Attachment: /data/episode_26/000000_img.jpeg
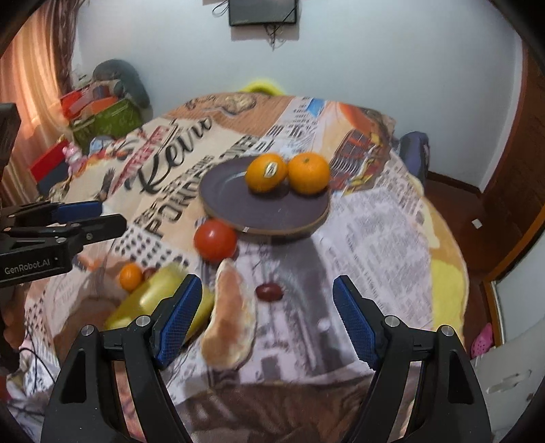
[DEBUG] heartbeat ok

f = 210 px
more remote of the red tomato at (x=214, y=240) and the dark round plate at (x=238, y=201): dark round plate
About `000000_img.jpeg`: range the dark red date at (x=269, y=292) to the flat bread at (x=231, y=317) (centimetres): 5.0
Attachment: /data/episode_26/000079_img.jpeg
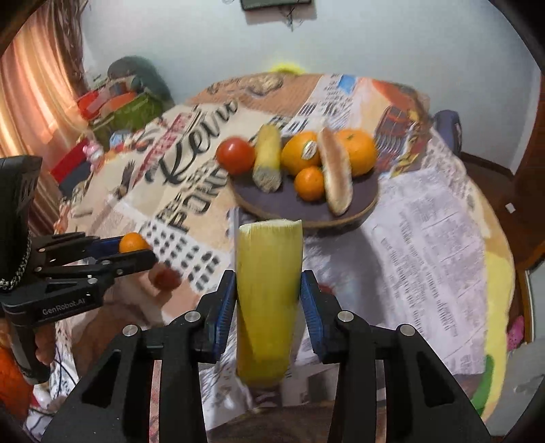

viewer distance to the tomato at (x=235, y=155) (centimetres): 22.9
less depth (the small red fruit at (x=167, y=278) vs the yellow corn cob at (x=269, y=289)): yellow corn cob
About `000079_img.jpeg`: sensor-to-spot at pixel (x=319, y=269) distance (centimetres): 18.7
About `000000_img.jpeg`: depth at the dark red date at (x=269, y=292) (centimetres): 20.3
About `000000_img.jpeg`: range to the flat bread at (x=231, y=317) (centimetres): 16.7
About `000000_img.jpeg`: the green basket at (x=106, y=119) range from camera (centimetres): 98.9
